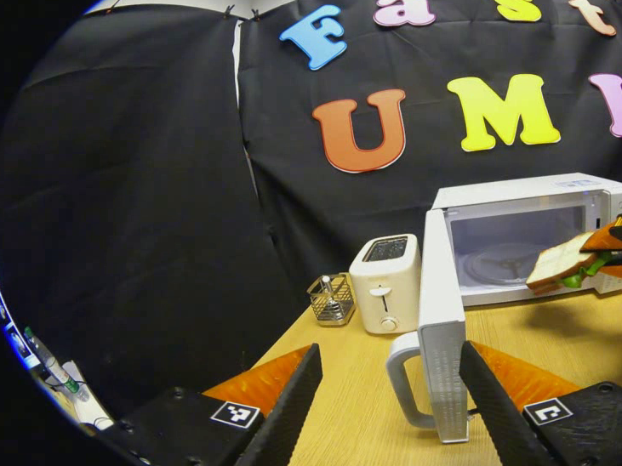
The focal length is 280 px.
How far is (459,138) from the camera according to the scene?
27.79 inches

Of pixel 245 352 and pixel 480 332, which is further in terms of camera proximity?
pixel 245 352

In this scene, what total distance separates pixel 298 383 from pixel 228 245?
793 millimetres

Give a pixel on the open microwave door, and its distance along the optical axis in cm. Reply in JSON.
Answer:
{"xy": [443, 322], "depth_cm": 13.3}

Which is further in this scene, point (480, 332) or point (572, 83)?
point (572, 83)

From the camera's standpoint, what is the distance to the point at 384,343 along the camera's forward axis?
46.1cm

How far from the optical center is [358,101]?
0.794 meters

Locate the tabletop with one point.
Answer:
(365, 449)

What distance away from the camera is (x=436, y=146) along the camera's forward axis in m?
0.741

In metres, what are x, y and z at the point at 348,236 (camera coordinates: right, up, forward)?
(0.123, -0.014, 0.892)

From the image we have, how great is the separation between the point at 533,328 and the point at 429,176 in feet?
1.957

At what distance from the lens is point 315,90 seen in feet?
2.728

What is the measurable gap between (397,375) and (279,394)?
13.4 centimetres

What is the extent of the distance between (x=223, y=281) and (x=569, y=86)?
138.5 cm

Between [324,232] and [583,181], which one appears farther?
[324,232]

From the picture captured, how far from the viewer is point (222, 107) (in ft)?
2.715

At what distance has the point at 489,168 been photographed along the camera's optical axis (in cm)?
68.9

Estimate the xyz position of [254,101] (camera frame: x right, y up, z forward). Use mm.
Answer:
(-242, 529, 881)

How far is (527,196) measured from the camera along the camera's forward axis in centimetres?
34.8
